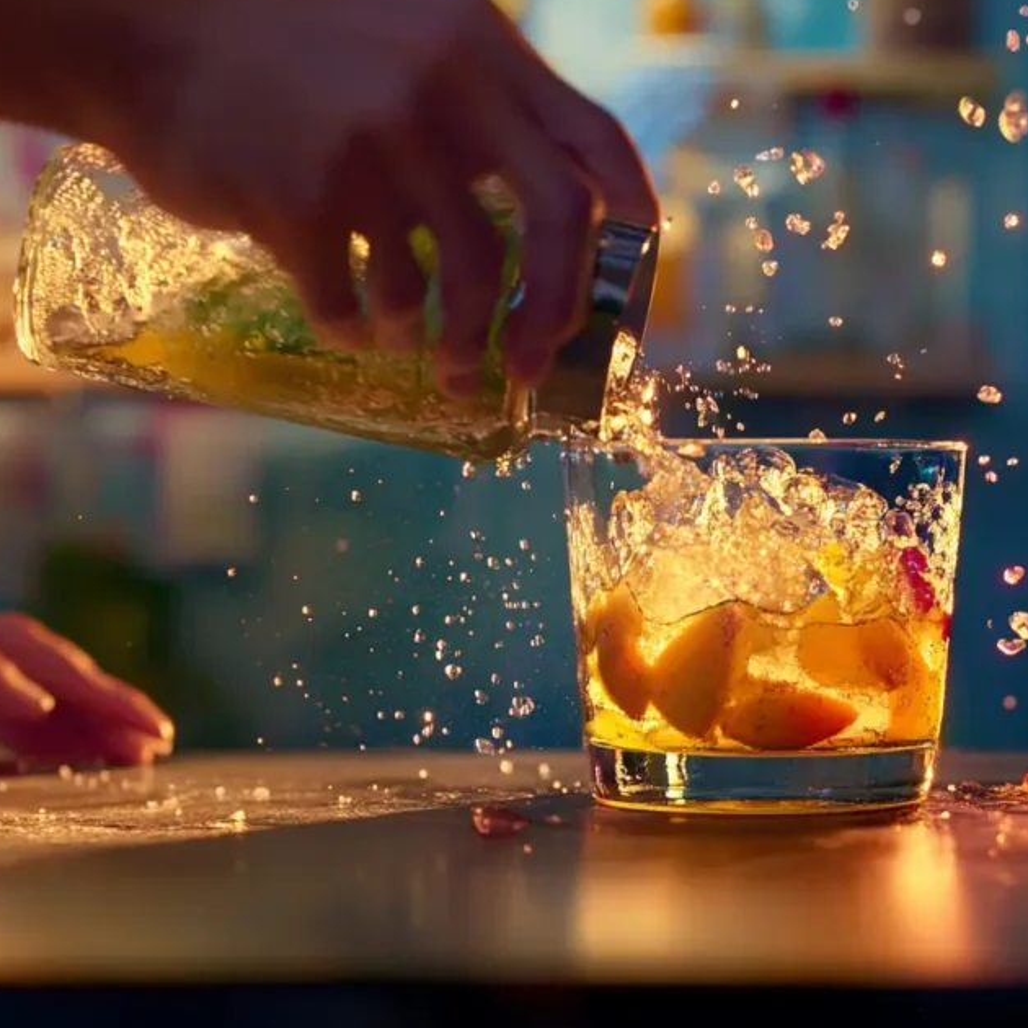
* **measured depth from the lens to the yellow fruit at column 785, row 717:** 771 millimeters
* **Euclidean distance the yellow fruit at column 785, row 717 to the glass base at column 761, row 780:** 17 millimeters
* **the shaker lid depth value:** 774 millimeters
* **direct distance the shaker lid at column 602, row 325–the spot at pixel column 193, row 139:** 107 millimeters
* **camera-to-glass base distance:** 777 millimeters
